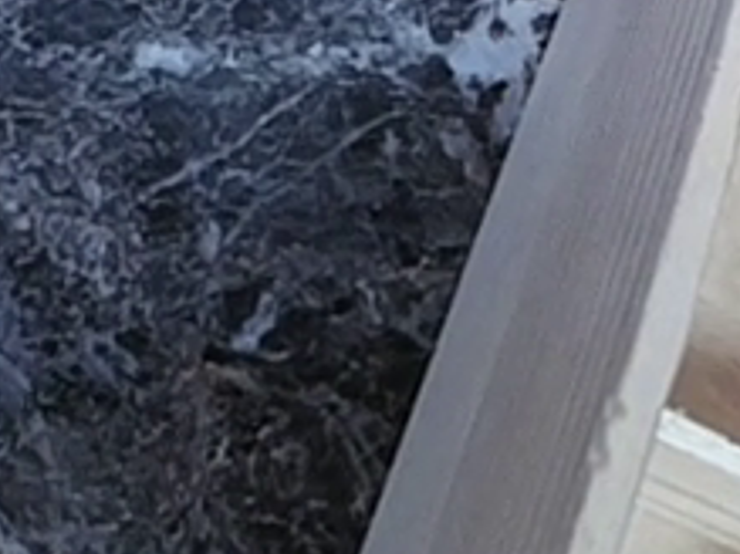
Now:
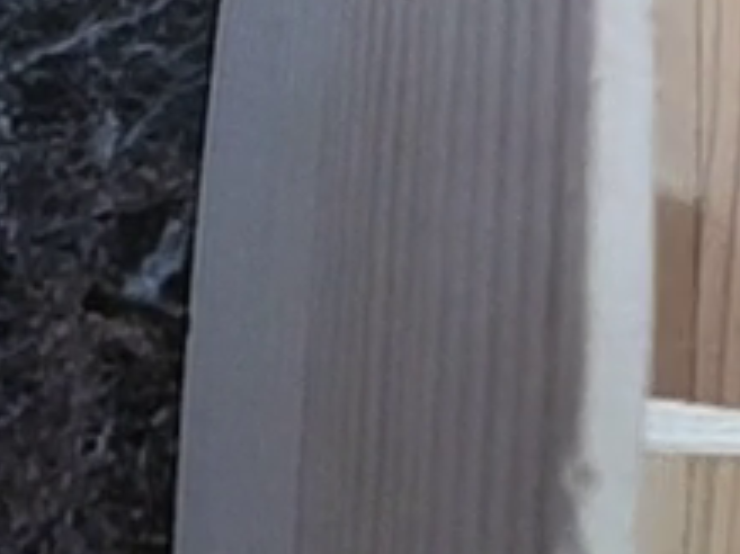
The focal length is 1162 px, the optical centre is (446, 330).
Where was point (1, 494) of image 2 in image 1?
[150, 489]
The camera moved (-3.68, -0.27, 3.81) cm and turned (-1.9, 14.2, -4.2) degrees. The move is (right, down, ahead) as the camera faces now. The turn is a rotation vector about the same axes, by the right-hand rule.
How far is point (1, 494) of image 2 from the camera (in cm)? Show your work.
In image 1: (150, 489)
Lens distortion: too large to triangulate
Depth: about 10.0 cm
